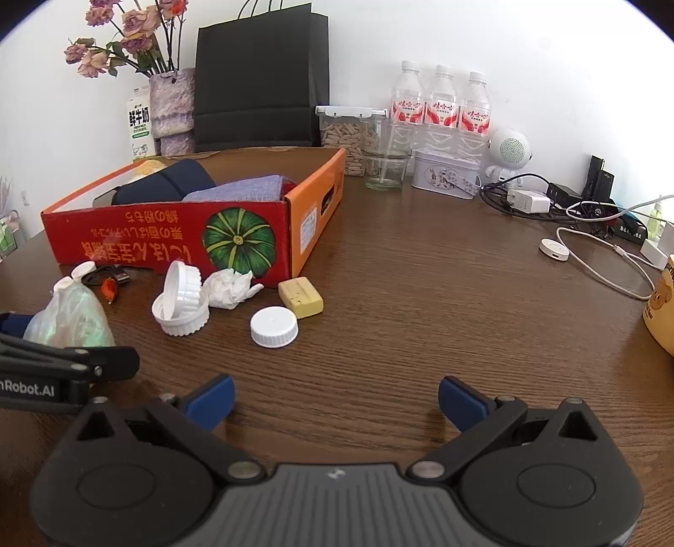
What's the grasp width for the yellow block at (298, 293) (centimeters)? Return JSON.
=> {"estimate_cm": 2.4}
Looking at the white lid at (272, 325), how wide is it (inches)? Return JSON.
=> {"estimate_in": 1.1}
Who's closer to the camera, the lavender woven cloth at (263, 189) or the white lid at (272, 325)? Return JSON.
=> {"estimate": "white lid"}
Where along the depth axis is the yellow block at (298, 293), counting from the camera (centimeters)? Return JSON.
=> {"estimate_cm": 21.2}
